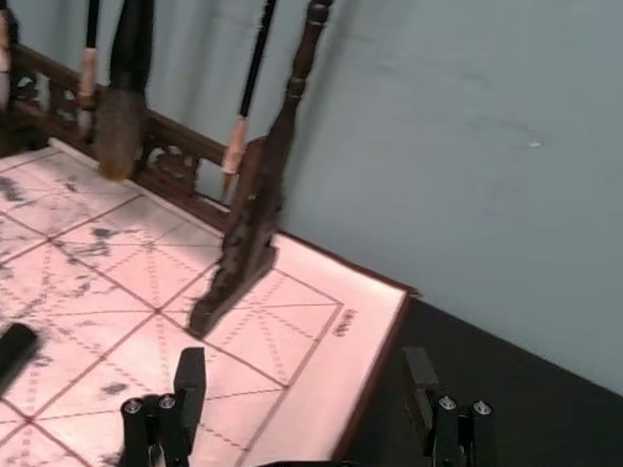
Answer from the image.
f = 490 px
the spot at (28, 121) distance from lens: 0.38 m
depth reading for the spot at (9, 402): 0.24 m
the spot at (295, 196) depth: 0.45 m
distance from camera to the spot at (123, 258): 0.35 m
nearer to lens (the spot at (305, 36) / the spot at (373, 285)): the spot at (305, 36)
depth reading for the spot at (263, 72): 0.40 m
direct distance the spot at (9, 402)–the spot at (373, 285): 0.27 m
